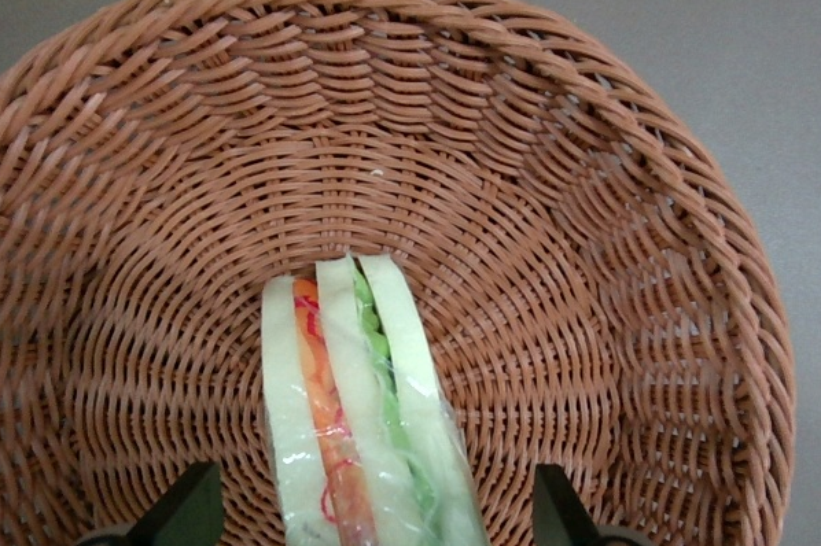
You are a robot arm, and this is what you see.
Question: In the hand cam, gripper up or down to aim squarely at the sandwich at (368, 435)? Format: JSON
Answer: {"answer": "up"}

Question: Camera distance of the sandwich at (368, 435)? I need it in millimetres. Format: JSON
Answer: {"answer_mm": 148}

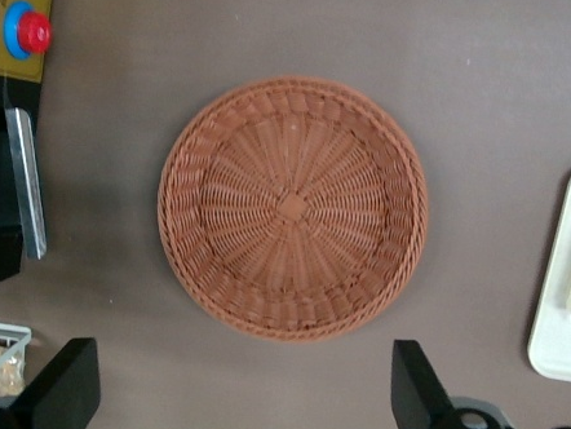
Question: Camera distance of the basket at (295, 208)? I need it in millimetres. Format: JSON
Answer: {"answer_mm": 587}

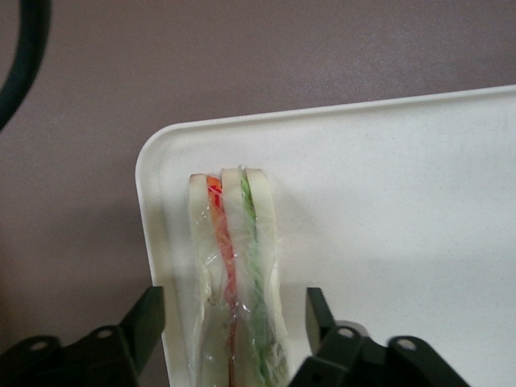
Question: Camera distance of the sandwich at (235, 267)? I need it in millimetres. Format: JSON
Answer: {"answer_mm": 160}

